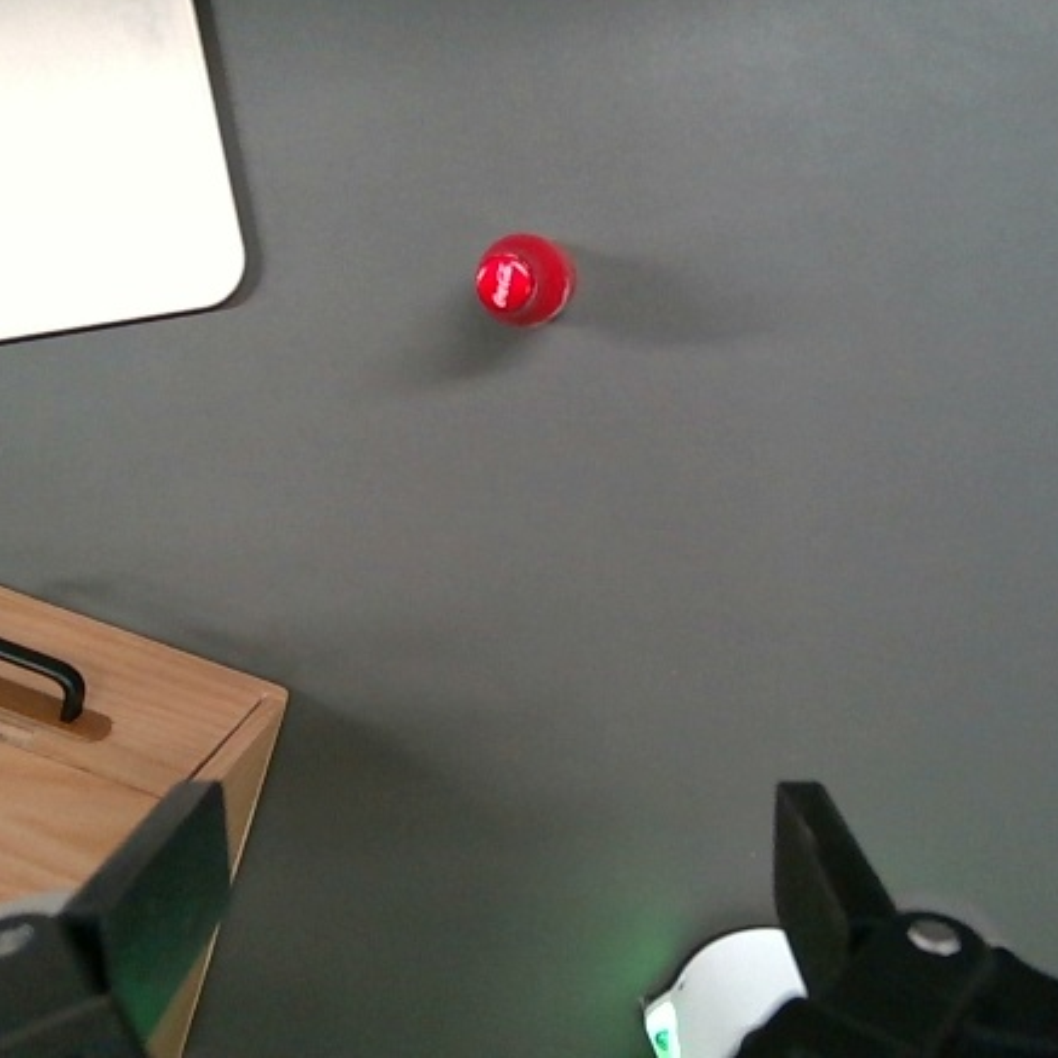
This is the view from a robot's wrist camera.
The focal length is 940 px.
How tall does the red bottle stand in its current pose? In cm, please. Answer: It's 16.3 centimetres tall.
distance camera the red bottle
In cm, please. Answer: The red bottle sits about 46.6 centimetres away.
